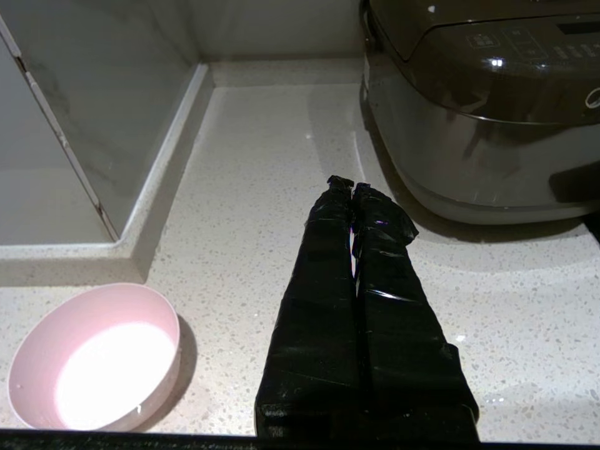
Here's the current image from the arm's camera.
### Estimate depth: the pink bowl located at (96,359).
32.6 cm

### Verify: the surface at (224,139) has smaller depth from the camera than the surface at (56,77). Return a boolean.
False

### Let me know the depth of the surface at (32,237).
34.1 cm

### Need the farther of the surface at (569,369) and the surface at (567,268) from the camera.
The surface at (567,268)

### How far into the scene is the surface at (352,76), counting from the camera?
62.7 cm

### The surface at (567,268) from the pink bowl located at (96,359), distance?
41.3 cm

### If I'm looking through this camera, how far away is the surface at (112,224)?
33.6 cm

